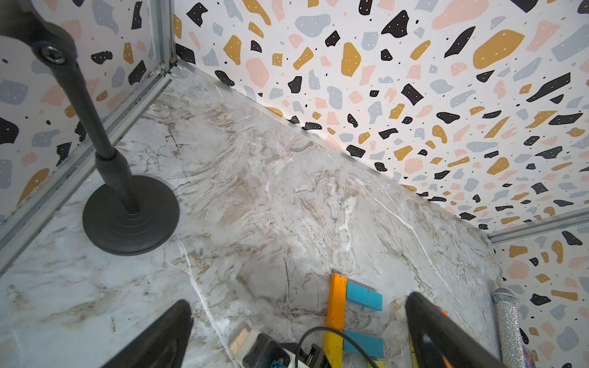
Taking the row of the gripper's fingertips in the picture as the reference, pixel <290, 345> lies below it.
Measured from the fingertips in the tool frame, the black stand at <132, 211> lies 22.0 centimeters to the left, 6.5 centimeters down and 18.2 centimeters forward.
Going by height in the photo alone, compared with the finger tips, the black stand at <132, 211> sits higher.
